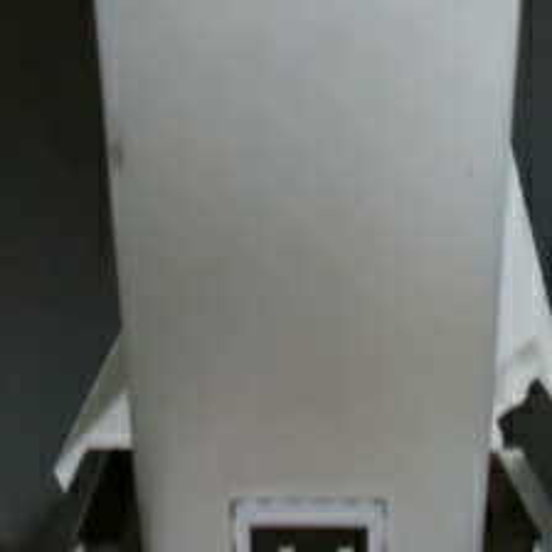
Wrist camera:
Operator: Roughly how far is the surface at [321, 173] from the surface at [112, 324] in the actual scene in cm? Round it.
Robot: approximately 21cm
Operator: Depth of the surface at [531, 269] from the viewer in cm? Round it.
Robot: approximately 22cm
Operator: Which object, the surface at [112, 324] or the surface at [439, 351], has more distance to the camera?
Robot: the surface at [112, 324]
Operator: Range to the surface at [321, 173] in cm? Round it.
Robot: approximately 7cm
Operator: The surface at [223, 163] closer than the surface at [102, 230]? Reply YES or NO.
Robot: YES
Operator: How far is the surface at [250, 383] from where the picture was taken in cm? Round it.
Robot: approximately 7cm
